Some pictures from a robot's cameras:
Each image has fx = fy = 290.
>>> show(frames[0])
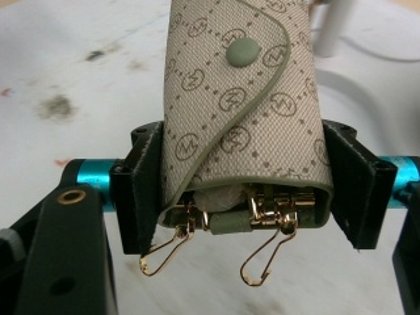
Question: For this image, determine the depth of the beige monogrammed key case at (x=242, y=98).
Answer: 8.9 centimetres

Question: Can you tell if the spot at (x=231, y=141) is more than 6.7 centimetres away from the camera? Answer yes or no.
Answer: yes

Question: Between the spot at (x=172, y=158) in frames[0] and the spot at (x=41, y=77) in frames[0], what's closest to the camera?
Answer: the spot at (x=172, y=158) in frames[0]

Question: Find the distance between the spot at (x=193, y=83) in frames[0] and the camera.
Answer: 9.7 centimetres

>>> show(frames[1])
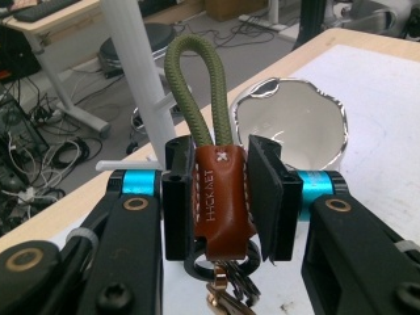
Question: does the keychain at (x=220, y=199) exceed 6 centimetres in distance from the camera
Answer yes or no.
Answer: yes

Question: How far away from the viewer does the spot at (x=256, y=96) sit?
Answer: 31.1 centimetres

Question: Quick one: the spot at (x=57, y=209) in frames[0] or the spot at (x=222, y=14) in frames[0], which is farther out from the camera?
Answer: the spot at (x=222, y=14) in frames[0]

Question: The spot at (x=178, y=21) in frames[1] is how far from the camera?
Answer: 246.7 centimetres

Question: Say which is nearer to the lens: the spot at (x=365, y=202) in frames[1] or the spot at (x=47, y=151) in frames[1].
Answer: the spot at (x=365, y=202) in frames[1]

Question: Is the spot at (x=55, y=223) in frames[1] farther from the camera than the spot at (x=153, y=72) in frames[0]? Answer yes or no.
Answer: yes

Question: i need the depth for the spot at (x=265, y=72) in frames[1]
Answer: 59.1 centimetres

